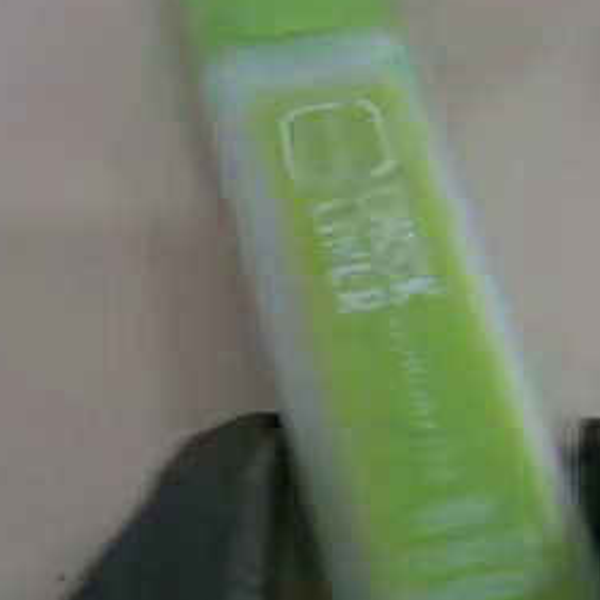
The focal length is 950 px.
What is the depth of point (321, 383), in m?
0.094
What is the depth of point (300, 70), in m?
0.108
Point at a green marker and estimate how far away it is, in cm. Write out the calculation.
Position in the image: (386, 295)
Opposite edges: (258, 314), (485, 256)
Size in the image = √((485 - 258)² + (314 - 256)²) = 234 px
Real size ≈ 2.5 cm
Depth = focal length × real size / size in the image = 950 × 2.5 / 234 = 10.1 cm
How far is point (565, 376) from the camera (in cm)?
10.5
